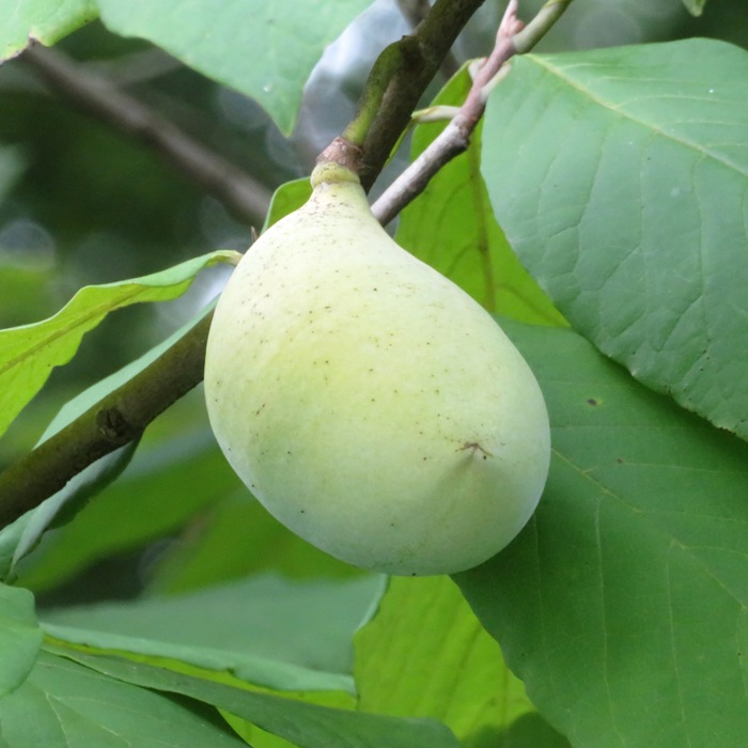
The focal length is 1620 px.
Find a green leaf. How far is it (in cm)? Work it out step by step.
Location: (282, 711)
Edge pixels: (67, 653), (458, 746)
Size in pixels = √((458 − 67)² + (746 − 653)²) = 402 px
Actual size ≈ 8.1 cm
Distance = focal length × actual size / size in pixels = 1620 × 8.1 / 402 = 32.6 cm
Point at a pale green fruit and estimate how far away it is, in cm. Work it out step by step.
Location: (372, 395)
Edge pixels: (260, 238), (487, 556)
Size in pixels = √((487 − 260)² + (556 − 238)²) = 391 px
Actual size ≈ 6.9 cm
Distance = focal length × actual size / size in pixels = 1620 × 6.9 / 391 = 28.6 cm
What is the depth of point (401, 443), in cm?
28.0
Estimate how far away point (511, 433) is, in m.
0.29
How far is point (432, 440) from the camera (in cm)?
28.1
